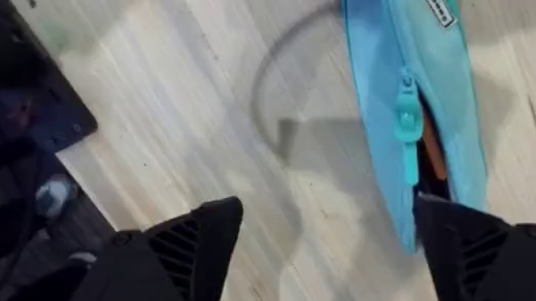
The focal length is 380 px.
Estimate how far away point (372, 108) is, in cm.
28.4
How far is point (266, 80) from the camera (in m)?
0.340
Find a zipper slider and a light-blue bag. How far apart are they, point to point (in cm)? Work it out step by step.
Zipper slider: pixel (408, 130), depth ≈ 23.1 cm
Light-blue bag: pixel (404, 32), depth ≈ 22.0 cm
Gap in the image plane ≈ 5.6 cm
Depth gap = 23.1 - 22.0 = 1.1 cm
Distance = √(gap in the image plane² + depth gap²) = √(5.6² + 1.1²) = 5.7 cm
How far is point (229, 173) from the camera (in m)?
0.384
